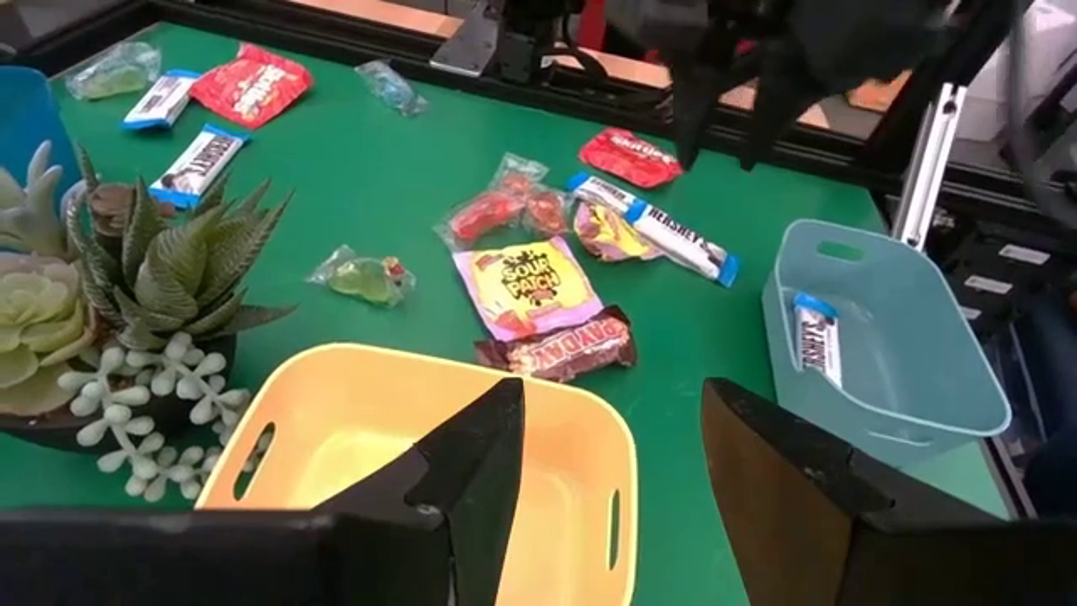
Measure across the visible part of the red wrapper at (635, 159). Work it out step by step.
True span ≈ 8.3 cm
Opposite edges: (591, 140), (675, 177)
Span in pixels = √((675 − 591)² + (177 − 140)²) = 92 px
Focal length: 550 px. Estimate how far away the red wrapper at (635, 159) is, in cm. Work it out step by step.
Depth = focal length × true span / span in pixels = 550 × 8.3 / 92 = 49.6 cm
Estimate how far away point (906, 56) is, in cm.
24.6
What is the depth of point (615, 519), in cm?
23.1
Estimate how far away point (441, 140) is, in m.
0.463
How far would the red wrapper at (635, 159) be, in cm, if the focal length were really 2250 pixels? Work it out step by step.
Depth = focal length × true span / span in pixels = 2250 × 8.3 / 92 = 203.0 cm
